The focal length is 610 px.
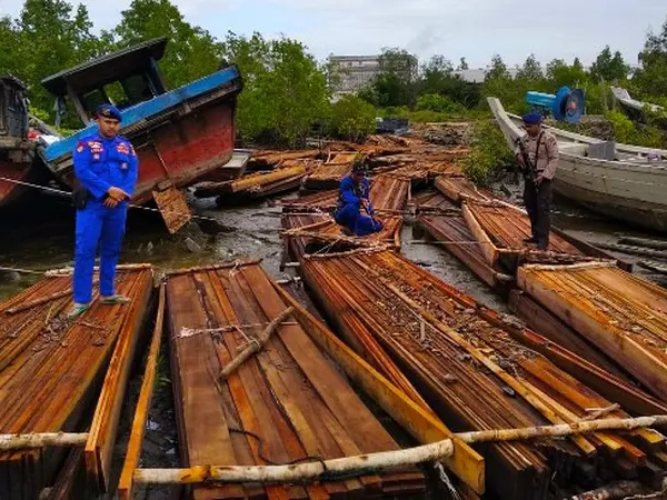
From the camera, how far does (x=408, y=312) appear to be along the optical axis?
5025 millimetres

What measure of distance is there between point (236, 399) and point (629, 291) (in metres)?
3.54

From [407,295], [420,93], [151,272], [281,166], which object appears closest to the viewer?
[407,295]

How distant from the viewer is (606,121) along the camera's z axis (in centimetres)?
1707

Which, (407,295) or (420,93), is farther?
(420,93)

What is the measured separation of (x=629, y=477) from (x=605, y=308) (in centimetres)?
210

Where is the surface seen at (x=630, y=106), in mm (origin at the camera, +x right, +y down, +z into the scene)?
(8326, -4033, 16462)

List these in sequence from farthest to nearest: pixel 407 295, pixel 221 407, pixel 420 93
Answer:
pixel 420 93, pixel 407 295, pixel 221 407

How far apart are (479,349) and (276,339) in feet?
4.87

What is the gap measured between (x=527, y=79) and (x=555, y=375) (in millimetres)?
30291

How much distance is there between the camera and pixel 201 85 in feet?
32.0

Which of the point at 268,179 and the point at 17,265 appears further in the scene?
the point at 268,179

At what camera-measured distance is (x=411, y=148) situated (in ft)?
69.2

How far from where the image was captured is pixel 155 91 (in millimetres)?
11162

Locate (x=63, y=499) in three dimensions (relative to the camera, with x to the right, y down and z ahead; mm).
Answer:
(-1277, 1187, 2963)

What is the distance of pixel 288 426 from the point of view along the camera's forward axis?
10.8 ft

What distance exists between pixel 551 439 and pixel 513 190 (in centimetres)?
1233

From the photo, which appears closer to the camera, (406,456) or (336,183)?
(406,456)

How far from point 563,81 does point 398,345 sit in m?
26.8

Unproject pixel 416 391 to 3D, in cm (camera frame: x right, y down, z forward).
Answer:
(52, 88, 374)

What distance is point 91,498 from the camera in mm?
3444

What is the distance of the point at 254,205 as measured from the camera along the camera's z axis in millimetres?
13322

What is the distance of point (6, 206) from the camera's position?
9.74 metres
